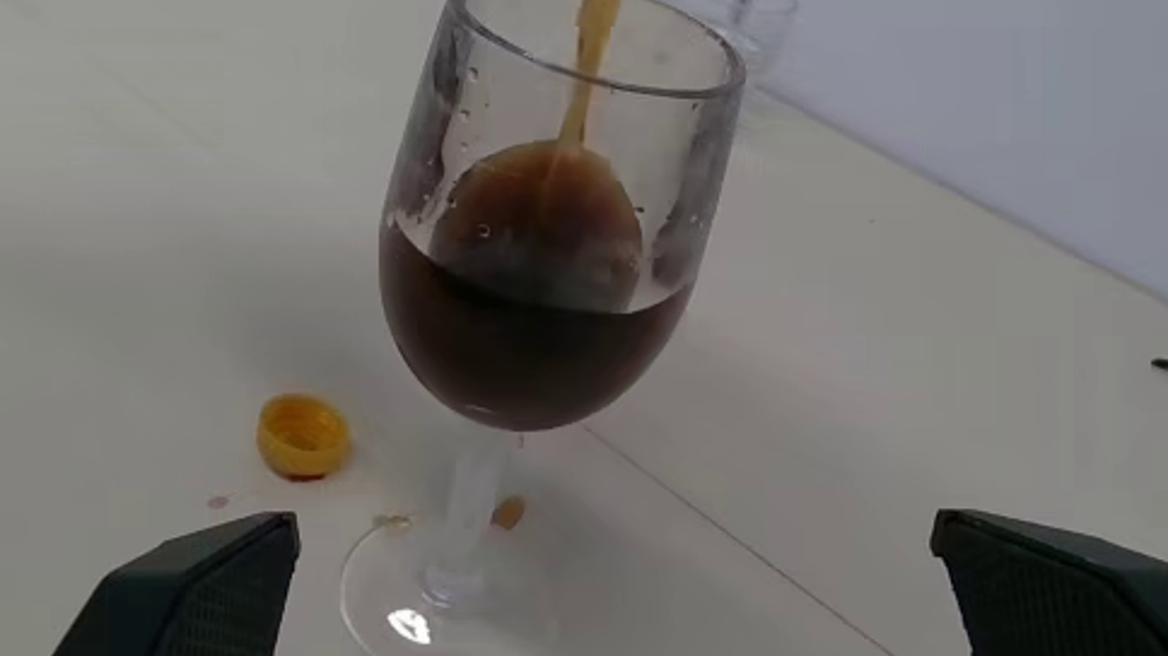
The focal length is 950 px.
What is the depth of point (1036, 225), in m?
0.567
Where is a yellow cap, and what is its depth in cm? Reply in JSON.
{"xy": [305, 437], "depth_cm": 31.8}
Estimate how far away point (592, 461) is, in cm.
35.3
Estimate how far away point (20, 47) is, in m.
0.479
